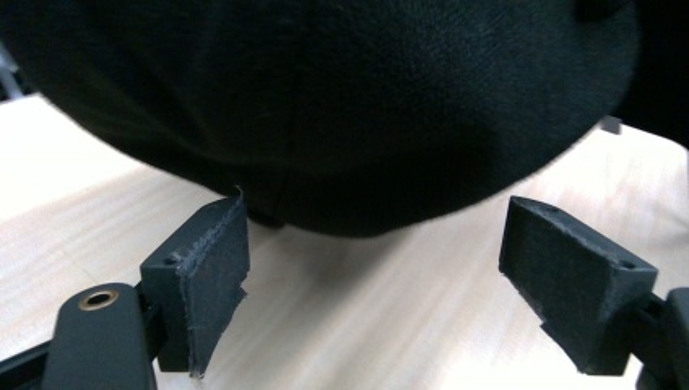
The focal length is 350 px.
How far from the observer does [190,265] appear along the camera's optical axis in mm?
67

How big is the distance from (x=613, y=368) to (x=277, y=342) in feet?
0.557

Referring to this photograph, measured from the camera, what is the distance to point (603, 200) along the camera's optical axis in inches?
13.13

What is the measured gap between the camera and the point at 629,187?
354 millimetres

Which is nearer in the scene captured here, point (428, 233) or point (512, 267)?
point (512, 267)

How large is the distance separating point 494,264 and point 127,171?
1.018 ft

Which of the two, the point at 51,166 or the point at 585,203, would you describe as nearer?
the point at 51,166

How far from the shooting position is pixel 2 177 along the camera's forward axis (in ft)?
0.926

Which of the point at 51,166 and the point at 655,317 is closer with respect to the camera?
the point at 655,317

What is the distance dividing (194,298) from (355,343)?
159 millimetres

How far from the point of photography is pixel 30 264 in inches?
8.88

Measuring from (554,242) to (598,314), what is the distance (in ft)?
0.054

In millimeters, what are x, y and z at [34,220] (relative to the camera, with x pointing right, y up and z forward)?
(-224, -18, 252)

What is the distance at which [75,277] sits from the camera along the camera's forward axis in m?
0.222

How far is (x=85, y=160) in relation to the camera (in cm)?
30.8

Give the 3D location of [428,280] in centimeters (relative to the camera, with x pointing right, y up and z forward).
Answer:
(5.8, -5.9, 24.6)

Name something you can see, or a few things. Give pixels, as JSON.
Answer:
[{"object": "cap", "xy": [342, 104]}]

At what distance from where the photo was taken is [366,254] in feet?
0.848
